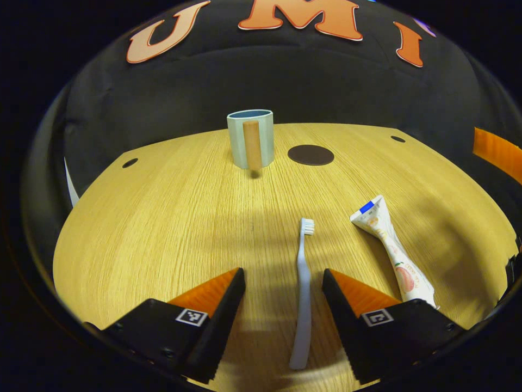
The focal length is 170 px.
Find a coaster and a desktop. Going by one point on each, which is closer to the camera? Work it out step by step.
Coaster: pixel (311, 155), depth ≈ 29.8 cm
Desktop: pixel (149, 228), depth ≈ 17.2 cm
Comparison: 17.2 < 29.8
Answer: desktop
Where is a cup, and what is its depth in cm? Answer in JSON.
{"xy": [250, 139], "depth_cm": 20.3}
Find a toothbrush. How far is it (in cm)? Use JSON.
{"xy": [303, 294], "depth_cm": 12.4}
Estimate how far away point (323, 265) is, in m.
0.147
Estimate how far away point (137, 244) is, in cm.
15.3
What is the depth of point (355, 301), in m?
0.087
